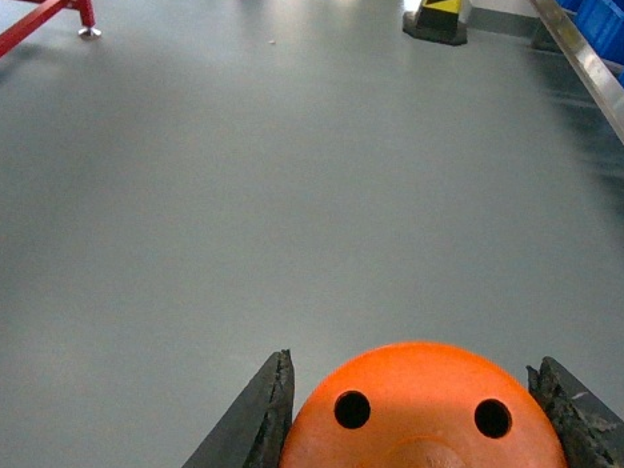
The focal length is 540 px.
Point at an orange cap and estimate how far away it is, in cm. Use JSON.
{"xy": [419, 440], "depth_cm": 7.5}
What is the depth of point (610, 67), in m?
1.890
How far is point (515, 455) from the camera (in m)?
0.076
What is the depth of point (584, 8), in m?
2.131
